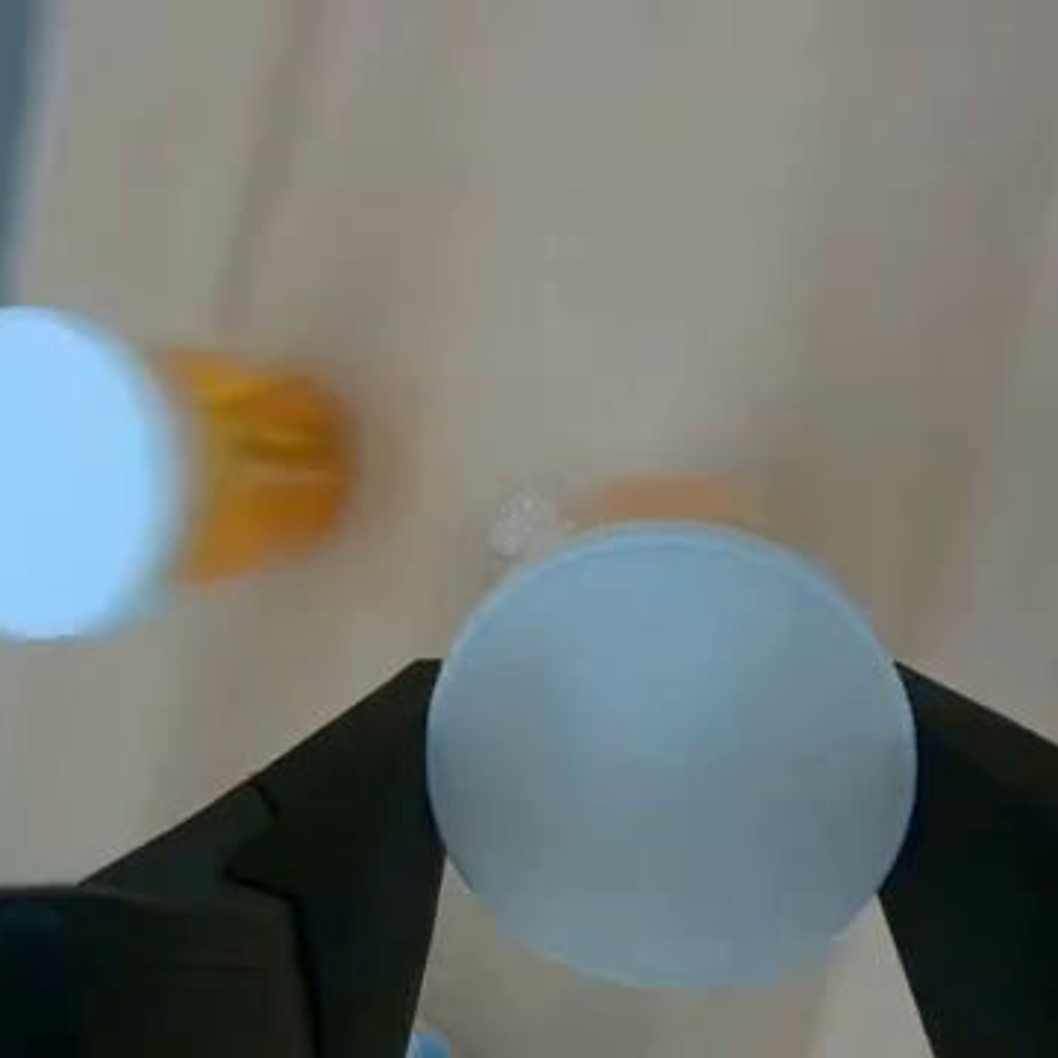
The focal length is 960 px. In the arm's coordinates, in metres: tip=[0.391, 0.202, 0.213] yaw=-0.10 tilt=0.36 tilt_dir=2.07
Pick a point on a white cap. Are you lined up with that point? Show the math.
White cap: pixel (483, 880)
Where the gripper would land: (641, 707)
Error right in the picture ~ -0.013 m
Error up in the picture ~ -0.011 m
Picture right, in the arm's axes = (cos(yaw), sin(yaw)) = (cos(-0.10), sin(-0.10)) = (0.995, -0.100)
Picture up, in the arm's axes = (-sin(yaw), cos(yaw)) = (0.100, 0.995)
Move = error right * picture right + error up * picture up = -0.013 * (0.995, -0.100) + (-0.011) * (0.100, 0.995) = (-0.014, -0.010) m
Goal = tip + move = (0.391, 0.202) + (-0.014, -0.010) = (0.377, 0.192) m
Length of the move = sqrt((-0.014)**2 + (-0.010)**2) = 0.017 m
Lined up (within 0.02 m)? 0.017 < 0.02, so yes
